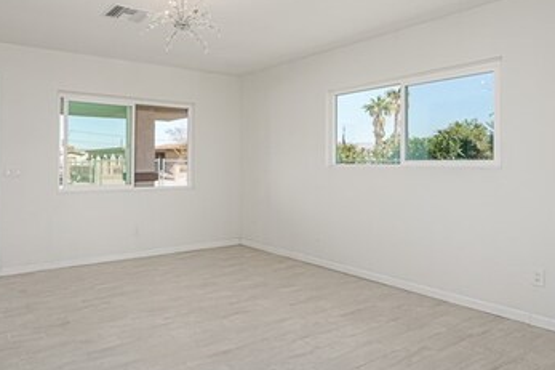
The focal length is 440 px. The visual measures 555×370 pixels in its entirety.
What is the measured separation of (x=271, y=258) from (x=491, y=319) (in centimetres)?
269

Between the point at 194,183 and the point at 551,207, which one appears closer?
the point at 551,207

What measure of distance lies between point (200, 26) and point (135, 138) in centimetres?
202

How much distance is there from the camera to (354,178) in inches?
197

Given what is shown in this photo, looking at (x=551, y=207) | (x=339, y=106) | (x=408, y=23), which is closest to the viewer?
(x=551, y=207)

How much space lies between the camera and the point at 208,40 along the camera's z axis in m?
4.66

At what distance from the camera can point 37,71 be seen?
15.3ft

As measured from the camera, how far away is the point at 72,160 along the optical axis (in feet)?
16.6

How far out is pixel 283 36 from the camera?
456 centimetres

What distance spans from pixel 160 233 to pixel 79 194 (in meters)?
1.23

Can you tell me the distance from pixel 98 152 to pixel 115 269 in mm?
1512

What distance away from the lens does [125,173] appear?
218 inches

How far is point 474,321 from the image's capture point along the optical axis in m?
3.66

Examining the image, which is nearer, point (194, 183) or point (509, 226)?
point (509, 226)

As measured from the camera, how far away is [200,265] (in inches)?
206

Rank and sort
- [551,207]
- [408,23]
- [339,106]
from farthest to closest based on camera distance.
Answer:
[339,106] > [408,23] > [551,207]

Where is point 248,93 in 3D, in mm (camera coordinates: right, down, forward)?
(-462, -1365, 6456)

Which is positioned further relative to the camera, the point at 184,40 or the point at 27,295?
the point at 184,40

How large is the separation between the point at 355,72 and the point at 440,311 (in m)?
2.57

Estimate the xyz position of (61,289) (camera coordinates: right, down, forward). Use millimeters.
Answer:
(-2133, 1020, 4068)

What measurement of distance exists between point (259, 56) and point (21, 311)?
150 inches

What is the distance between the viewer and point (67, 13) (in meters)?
3.63

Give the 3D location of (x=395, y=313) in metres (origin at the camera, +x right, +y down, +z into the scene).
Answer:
(0.95, 1.06, 3.78)
